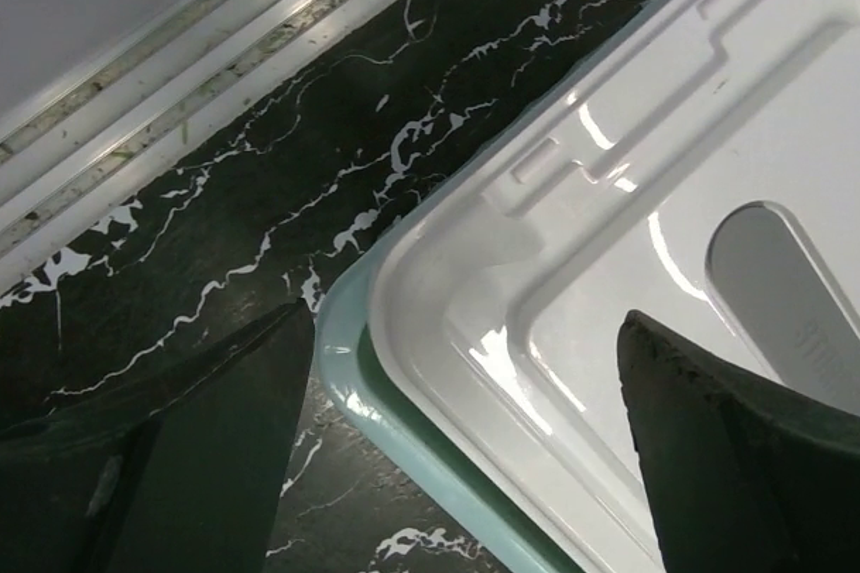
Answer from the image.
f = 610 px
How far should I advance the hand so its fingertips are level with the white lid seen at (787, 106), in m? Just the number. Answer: 0.070
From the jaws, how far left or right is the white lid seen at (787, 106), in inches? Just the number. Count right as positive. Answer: 3.9
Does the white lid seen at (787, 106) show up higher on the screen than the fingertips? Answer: yes
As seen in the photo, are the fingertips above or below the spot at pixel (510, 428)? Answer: above
